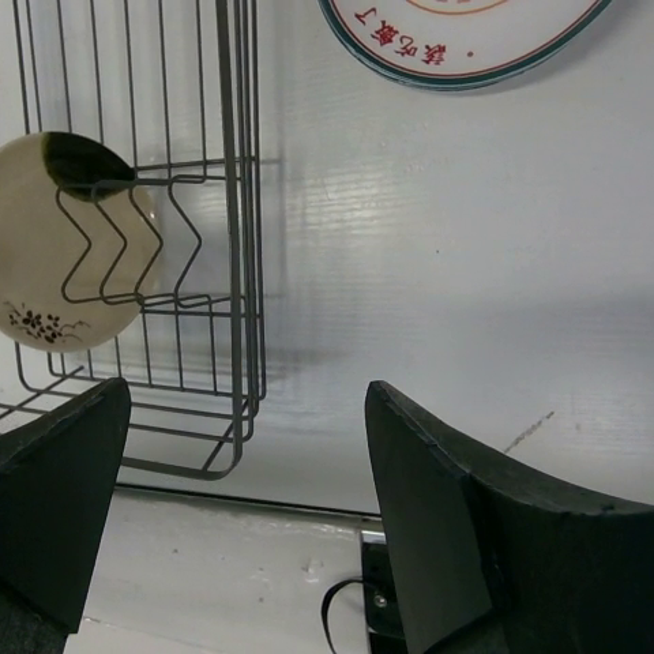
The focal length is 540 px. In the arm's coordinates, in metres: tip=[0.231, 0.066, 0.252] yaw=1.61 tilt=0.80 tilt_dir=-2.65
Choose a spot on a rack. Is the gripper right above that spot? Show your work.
Rack: at (191, 357)
Going straight down, the gripper lands at: (403, 298)
Offset right in the picture ≈ -0.166 m
Offset up in the picture ≈ -0.057 m
Picture right, in the arm's axes = (cos(yaw), sin(yaw)) = (cos(1.61), sin(1.61)) = (-0.039, 0.999)
Picture up, in the arm's axes = (-sin(yaw), cos(yaw)) = (-0.999, -0.039)
Move = offset right × picture right + offset up × picture up = -0.166 × (-0.039, 0.999) + (-0.057) × (-0.999, -0.039) = (0.063, -0.164) m
Goal = tip + move = (0.231, 0.066) + (0.063, -0.164) = (0.294, -0.098) m
Distance to move = √(0.063² + (-0.164)²) = 0.176 m
Lined up (within 0.02 m)? 0.176 ≥ 0.02, so no
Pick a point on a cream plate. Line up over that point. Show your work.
Cream plate: at (25, 248)
Going straight down, the gripper lands at: (403, 298)
Offset right in the picture ≈ -0.223 m
Offset up in the picture ≈ 0.034 m
Picture right, in the arm's axes = (cos(yaw), sin(yaw)) = (cos(1.61), sin(1.61)) = (-0.039, 0.999)
Picture up, in the arm's axes = (-sin(yaw), cos(yaw)) = (-0.999, -0.039)
Move = offset right × picture right + offset up × picture up = -0.223 × (-0.039, 0.999) + 0.034 × (-0.999, -0.039) = (-0.025, -0.224) m
Goal = tip + move = (0.231, 0.066) + (-0.025, -0.224) = (0.206, -0.158) m
Distance to move = √((-0.025)² + (-0.224)²) = 0.225 m
Already lined up (within 0.02 m)? 0.225 ≥ 0.02, so no
